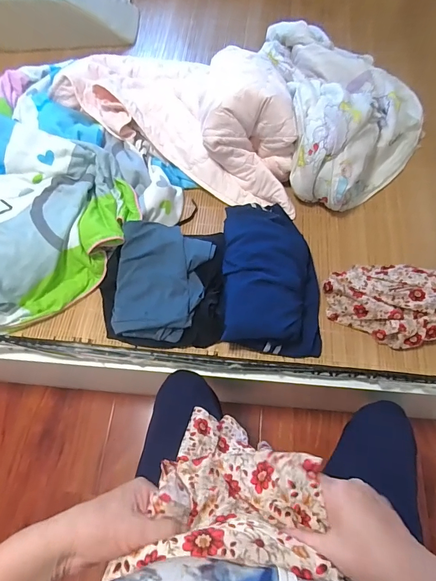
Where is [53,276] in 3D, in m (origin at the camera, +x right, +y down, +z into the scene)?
(-0.362, -0.030, 0.799)

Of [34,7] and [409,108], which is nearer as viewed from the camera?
[409,108]

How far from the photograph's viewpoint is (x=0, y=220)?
0.757m

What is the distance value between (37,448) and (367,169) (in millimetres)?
1189

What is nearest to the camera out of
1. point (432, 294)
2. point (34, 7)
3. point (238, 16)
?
point (432, 294)

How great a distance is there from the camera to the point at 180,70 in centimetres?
103.0

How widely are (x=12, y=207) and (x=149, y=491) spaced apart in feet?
2.229

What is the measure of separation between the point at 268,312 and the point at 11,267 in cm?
52.2

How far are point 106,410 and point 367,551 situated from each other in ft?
3.032

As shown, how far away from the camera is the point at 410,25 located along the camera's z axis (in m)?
1.223

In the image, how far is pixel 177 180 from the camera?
919 mm

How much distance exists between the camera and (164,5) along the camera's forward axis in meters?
1.268

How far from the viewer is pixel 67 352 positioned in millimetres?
774

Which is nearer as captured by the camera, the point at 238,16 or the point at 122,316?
the point at 122,316

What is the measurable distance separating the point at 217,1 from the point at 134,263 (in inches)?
42.99

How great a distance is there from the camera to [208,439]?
23.46 inches

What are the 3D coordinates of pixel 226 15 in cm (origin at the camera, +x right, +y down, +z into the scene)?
(3.0, -94.2, 124.4)

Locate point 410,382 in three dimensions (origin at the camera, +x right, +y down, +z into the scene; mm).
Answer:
(385, 185, 728)

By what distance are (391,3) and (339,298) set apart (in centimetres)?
123.1

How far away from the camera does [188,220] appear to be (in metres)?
0.883

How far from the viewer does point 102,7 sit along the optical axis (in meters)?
1.168

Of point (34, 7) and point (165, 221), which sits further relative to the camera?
point (34, 7)

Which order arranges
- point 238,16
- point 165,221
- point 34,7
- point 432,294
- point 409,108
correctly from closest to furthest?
point 432,294
point 165,221
point 409,108
point 34,7
point 238,16
